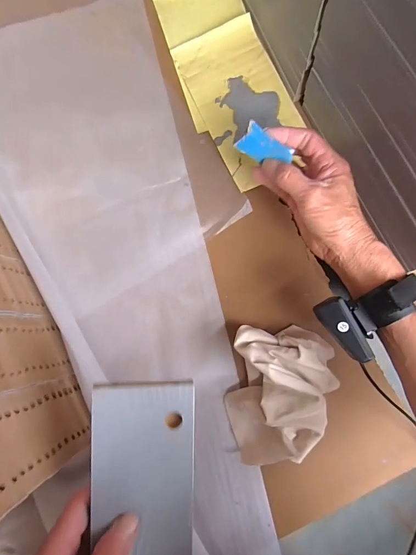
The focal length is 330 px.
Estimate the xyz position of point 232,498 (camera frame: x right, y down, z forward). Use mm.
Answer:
(30, 266, 401)

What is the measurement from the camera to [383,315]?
1.009ft

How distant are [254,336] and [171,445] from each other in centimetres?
16.2

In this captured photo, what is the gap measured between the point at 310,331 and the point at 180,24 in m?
0.471

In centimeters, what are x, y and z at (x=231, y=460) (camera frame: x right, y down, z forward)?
(2.9, 22.2, 40.5)

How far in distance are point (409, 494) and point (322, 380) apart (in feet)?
0.955

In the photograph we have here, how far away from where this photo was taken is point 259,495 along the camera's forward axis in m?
0.399

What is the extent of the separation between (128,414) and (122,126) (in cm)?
39.8

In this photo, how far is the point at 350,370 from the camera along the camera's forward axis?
0.412 meters

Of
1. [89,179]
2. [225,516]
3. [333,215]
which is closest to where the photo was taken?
[333,215]

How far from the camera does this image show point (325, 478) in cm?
41.7

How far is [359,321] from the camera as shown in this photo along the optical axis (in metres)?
0.333

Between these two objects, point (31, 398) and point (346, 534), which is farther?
point (346, 534)

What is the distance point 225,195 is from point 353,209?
0.178 metres

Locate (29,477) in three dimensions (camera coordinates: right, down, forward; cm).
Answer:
(-14.4, 16.1, 26.8)

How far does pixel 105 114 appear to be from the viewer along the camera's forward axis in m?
0.487

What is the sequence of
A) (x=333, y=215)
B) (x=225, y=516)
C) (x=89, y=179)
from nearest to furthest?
(x=333, y=215) < (x=225, y=516) < (x=89, y=179)

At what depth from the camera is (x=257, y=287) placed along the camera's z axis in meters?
0.437

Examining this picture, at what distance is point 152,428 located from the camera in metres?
0.270

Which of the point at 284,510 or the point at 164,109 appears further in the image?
the point at 164,109

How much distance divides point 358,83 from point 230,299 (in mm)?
275

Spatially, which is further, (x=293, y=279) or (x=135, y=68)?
(x=135, y=68)

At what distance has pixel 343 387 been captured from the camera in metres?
0.416
